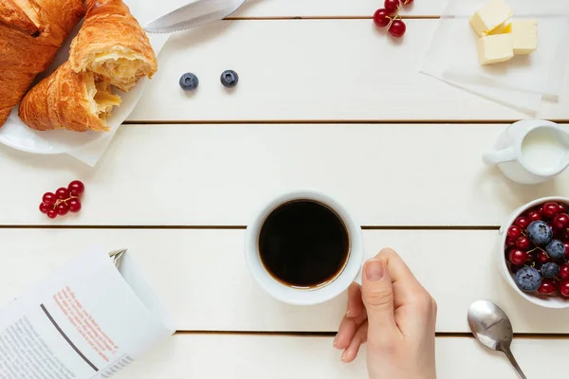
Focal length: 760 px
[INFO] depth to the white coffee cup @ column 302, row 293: 21.1 in
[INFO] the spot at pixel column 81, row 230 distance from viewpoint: 23.7 in
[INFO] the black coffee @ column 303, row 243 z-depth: 21.8 in
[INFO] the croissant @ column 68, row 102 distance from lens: 21.6 in
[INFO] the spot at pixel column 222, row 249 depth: 23.5 in
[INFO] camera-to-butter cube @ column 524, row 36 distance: 23.0 in
